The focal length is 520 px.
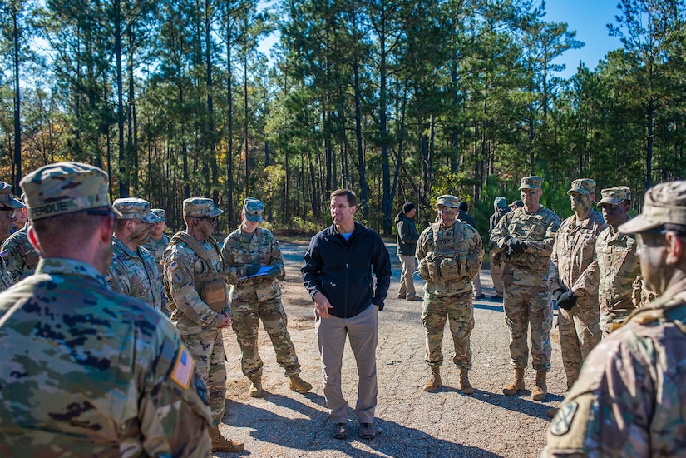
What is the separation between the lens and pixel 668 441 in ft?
4.83

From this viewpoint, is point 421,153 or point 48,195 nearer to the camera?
point 48,195

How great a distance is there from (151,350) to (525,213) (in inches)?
204

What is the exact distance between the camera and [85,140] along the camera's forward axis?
27.8 metres

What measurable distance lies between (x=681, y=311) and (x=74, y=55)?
107 feet

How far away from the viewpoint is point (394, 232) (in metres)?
27.4

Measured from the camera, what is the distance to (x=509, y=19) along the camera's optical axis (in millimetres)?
28578

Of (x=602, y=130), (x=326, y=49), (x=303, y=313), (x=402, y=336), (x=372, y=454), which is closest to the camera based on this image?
(x=372, y=454)

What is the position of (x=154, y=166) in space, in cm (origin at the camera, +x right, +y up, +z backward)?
(-1250, 410, -3444)

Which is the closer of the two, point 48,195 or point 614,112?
point 48,195

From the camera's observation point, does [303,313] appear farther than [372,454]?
Yes

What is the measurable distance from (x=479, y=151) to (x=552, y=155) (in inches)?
176

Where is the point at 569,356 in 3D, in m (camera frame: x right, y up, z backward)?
(2.28, -1.29, -5.23)

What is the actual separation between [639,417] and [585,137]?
106 ft

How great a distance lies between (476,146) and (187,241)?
1242 inches

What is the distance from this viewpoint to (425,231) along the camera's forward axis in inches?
239

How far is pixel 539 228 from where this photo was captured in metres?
5.83

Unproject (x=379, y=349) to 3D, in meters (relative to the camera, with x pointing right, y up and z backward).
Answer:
(0.50, -1.64, -7.09)

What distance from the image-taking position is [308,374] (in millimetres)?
6188

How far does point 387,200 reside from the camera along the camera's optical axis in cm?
2622

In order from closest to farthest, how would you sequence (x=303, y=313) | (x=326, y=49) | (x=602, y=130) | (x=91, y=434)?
(x=91, y=434) → (x=303, y=313) → (x=326, y=49) → (x=602, y=130)

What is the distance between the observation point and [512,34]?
3064 centimetres

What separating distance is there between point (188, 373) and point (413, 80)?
2349cm
